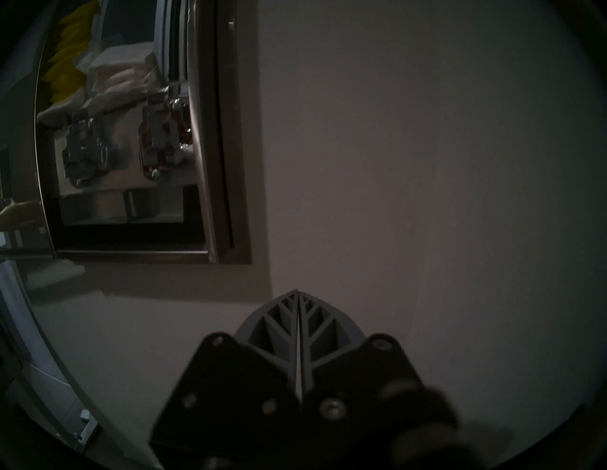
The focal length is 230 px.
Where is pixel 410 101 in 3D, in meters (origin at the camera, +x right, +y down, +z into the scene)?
(0.135, -0.161, 0.259)

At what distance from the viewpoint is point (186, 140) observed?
9.30 inches

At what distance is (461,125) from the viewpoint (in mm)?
262

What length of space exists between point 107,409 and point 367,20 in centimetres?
101.9

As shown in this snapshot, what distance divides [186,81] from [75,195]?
8.95 inches

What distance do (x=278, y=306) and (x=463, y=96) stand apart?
333 mm

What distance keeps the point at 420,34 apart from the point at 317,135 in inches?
7.20

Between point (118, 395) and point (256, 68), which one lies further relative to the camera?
point (118, 395)

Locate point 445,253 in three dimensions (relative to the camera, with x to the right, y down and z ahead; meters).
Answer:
(0.208, 0.029, 0.313)

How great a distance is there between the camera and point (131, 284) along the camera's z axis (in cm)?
35.3

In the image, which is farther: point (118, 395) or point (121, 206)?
point (118, 395)

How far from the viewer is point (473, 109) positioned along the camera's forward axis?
0.254 meters

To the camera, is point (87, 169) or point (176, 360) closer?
point (87, 169)

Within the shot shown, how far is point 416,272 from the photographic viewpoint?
32.4cm

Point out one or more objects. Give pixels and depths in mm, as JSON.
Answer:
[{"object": "dispenser", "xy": [216, 148], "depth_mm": 263}]

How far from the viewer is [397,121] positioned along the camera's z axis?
26.7cm

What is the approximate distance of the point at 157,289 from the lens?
353 mm

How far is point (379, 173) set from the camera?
0.287m
